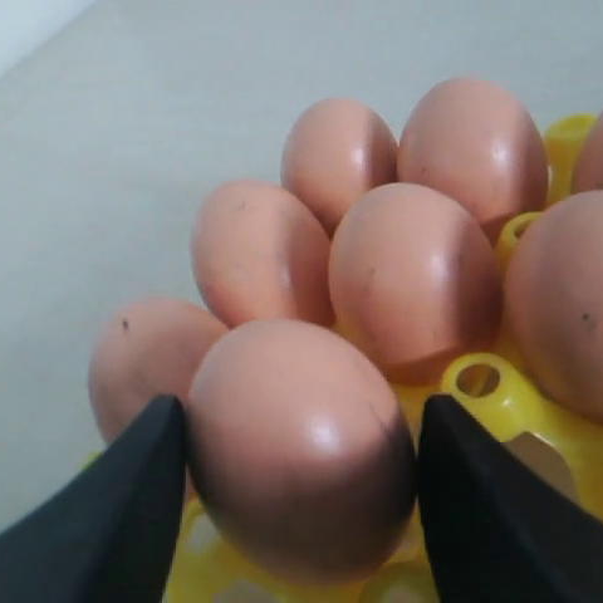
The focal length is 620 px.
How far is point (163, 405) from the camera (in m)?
0.112
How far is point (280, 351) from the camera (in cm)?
10.4
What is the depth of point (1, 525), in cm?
23.0
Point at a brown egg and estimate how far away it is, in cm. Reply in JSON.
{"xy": [302, 451], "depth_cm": 9.7}
